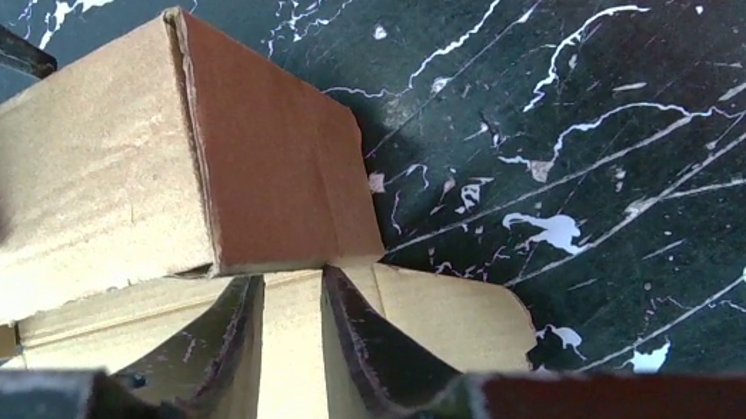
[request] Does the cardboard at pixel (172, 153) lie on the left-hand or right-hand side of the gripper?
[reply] Left.
